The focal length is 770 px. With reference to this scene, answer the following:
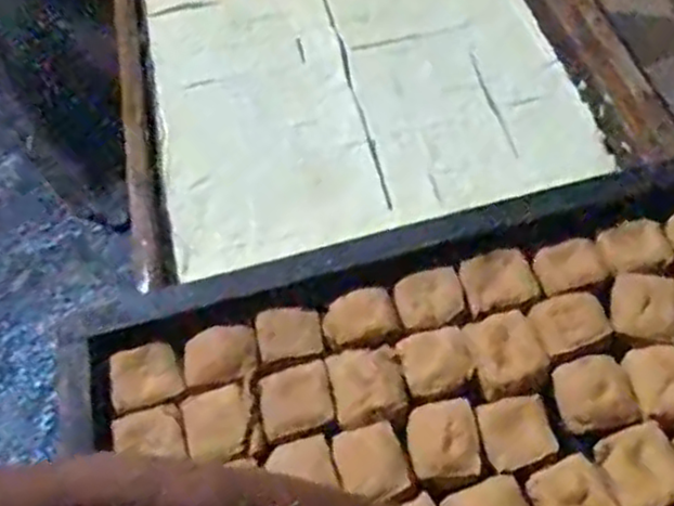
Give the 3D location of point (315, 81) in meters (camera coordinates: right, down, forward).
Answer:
(-0.027, -0.216, 0.955)

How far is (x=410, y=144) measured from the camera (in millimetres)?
902

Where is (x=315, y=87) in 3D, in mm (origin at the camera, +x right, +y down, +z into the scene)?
(-26, -209, 953)

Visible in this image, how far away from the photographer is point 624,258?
0.57 meters

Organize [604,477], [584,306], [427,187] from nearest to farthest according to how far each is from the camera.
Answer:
[604,477] → [584,306] → [427,187]

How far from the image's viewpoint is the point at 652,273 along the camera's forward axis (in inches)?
22.21

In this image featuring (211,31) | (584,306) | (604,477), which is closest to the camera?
(604,477)

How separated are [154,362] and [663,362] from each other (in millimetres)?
358

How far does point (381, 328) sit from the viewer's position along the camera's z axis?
55.7 cm

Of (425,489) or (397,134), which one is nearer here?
(425,489)

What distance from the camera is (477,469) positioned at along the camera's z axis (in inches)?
19.76

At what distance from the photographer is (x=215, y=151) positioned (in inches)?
34.96

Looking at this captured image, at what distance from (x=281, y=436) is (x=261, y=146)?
1.469 feet

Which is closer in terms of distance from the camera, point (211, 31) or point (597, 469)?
point (597, 469)

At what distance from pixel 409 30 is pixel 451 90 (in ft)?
0.35

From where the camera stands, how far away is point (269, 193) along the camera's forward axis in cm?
86.5

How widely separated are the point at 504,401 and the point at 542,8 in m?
0.69

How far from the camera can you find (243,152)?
0.89 meters

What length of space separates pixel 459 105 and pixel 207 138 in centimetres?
31.0

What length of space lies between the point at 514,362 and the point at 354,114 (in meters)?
0.48

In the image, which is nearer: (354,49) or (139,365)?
(139,365)

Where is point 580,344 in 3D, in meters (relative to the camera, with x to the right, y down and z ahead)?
(0.170, 0.063, 0.533)

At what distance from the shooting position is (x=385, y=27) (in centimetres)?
98.5
